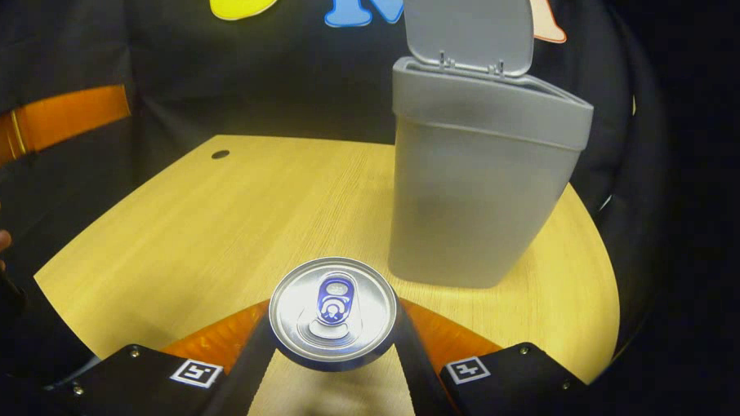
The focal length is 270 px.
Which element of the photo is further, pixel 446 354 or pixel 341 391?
pixel 341 391

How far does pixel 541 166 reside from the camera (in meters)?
0.195

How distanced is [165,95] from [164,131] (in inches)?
5.61

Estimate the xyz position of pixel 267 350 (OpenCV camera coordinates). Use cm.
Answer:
(-4.7, 8.1, 10.3)

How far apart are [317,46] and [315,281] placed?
62.9cm

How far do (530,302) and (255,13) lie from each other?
0.915 m

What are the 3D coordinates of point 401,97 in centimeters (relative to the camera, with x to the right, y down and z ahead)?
(2.7, -9.8, 18.8)

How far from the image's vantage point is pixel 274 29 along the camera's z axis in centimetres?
47.8

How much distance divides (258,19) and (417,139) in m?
0.632

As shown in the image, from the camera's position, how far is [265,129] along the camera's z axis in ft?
2.259

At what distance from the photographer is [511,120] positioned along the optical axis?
172 mm

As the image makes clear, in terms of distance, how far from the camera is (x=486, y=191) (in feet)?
0.743

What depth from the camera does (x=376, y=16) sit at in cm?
44.2

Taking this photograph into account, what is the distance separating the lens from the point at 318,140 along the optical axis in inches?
27.53

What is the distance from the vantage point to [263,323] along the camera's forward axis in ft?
0.359

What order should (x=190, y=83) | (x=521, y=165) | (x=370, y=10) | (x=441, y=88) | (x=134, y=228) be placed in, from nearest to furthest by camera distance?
(x=441, y=88) → (x=521, y=165) → (x=134, y=228) → (x=370, y=10) → (x=190, y=83)

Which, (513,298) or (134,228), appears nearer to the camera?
(513,298)

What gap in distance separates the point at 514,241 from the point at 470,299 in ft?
0.395

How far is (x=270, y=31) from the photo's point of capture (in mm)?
482

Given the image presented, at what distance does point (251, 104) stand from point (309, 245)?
526mm

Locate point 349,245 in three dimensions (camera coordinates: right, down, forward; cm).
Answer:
(-3.0, 6.8, 40.5)

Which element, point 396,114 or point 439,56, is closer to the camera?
point 396,114

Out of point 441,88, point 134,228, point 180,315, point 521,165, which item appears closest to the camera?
point 441,88
